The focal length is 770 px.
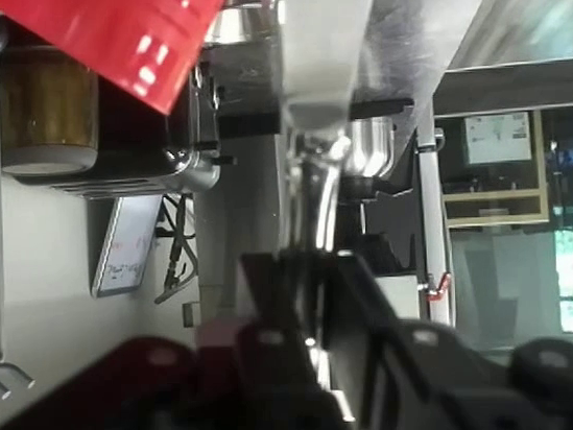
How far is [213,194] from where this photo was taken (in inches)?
63.29

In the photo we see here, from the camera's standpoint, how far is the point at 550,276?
5.42 metres

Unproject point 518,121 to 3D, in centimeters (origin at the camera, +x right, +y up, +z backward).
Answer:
(153.3, 63.0, -545.9)

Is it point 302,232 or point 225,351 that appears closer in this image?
point 225,351

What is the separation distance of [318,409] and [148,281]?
149.8cm

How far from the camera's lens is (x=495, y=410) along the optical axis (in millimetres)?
106

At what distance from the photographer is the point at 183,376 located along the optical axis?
115mm

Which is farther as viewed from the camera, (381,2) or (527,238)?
(527,238)

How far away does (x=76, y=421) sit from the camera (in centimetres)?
10.0

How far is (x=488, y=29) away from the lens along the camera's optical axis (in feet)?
13.88

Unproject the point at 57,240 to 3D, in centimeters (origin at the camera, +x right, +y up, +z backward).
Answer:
(-34.4, -3.9, -112.0)

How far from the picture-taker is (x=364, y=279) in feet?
0.52

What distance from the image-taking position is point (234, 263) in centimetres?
158.6

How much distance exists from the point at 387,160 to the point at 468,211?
13.772ft

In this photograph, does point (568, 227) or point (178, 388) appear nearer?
point (178, 388)

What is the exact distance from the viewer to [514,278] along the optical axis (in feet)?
18.25

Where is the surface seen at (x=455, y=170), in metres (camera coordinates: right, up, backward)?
(1.179, 0.316, -5.699)

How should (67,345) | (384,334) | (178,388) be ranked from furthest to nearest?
(67,345) > (384,334) > (178,388)

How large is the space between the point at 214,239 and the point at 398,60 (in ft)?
1.86

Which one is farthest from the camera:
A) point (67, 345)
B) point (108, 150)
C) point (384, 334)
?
point (67, 345)

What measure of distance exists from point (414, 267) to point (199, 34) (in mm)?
1514

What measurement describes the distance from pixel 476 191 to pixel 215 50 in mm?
4801

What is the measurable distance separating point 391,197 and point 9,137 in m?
1.13
